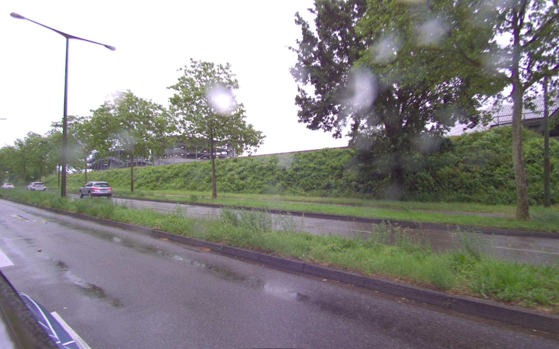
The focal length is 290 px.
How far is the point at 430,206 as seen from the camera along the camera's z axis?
1725 centimetres

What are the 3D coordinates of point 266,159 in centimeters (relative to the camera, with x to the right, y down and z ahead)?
(-125, -201, 4241)

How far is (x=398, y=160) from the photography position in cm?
2235

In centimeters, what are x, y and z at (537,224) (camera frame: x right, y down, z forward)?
(846, 159, 936)

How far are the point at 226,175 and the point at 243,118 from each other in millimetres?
24535

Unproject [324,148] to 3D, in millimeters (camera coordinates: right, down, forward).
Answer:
(6297, -3080, 36901)

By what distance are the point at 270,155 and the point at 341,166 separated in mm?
15605

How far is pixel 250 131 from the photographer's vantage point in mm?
22169

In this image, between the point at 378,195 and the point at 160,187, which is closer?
the point at 378,195

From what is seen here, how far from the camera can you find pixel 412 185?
2436 centimetres

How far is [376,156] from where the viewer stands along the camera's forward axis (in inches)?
770

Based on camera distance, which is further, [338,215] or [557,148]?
[557,148]

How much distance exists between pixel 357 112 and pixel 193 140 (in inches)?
569

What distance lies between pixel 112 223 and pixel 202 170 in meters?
40.4

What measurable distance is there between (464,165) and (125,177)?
235 feet

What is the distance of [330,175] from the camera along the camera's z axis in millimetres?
31365

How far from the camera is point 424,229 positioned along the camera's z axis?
34.7 ft

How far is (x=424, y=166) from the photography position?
2534 cm

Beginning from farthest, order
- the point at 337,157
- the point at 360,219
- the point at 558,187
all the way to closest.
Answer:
the point at 337,157, the point at 558,187, the point at 360,219

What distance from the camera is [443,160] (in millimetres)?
22218

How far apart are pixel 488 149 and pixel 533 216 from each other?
1621cm

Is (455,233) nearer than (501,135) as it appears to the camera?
Yes

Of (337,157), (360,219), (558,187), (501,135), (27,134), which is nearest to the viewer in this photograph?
(360,219)
